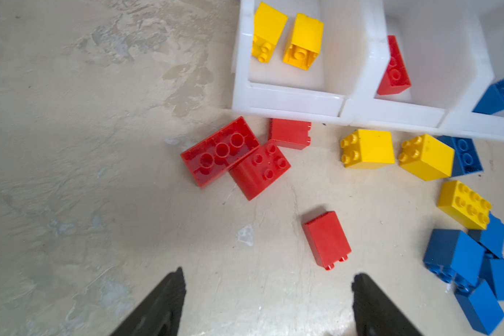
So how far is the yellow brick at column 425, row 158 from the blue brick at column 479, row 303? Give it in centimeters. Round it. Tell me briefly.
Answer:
I'd say 15 centimetres.
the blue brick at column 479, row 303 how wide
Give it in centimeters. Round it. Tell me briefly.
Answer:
The blue brick at column 479, row 303: about 3 centimetres.
